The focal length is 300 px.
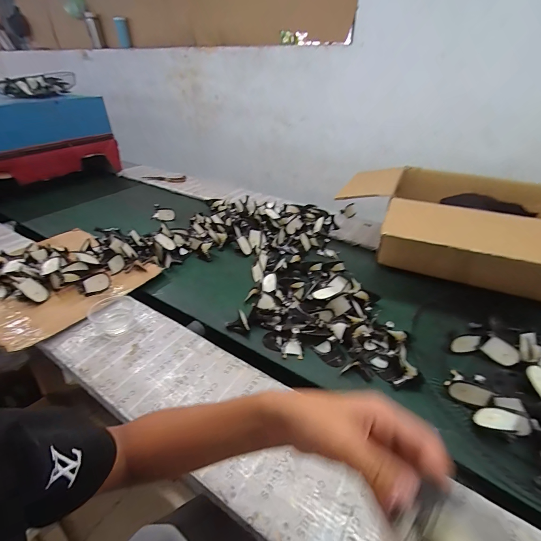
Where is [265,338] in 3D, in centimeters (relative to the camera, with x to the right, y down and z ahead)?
(-1.0, 14.9, 64.4)

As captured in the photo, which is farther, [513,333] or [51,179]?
[51,179]

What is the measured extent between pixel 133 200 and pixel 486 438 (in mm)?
1444

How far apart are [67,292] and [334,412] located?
2.428ft

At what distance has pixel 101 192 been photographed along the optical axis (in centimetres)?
142.6

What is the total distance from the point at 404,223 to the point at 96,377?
0.701 m

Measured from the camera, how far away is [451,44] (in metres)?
1.459

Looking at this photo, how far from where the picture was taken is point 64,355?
1.949ft

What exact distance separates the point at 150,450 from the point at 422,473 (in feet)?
0.946

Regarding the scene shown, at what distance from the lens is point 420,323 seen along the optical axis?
0.643 meters

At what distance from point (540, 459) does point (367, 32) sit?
1.804m

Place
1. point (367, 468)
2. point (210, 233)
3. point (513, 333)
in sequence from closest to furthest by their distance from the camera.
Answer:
point (367, 468) < point (513, 333) < point (210, 233)

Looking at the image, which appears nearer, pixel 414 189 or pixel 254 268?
pixel 254 268

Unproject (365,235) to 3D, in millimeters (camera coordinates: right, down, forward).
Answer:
(325, -120, 1006)

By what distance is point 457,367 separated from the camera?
0.597 m

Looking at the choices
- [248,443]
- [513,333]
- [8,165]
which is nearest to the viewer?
[248,443]

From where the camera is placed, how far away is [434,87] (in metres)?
1.572

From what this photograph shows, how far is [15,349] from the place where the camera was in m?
0.585

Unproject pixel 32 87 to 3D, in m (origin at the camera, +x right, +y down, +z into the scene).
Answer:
(-1.098, -0.843, 1.359)

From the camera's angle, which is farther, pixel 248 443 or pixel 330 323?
pixel 330 323

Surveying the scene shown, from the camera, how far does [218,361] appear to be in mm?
579

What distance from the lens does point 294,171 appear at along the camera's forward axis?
2.012m

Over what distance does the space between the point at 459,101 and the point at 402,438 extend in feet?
6.243
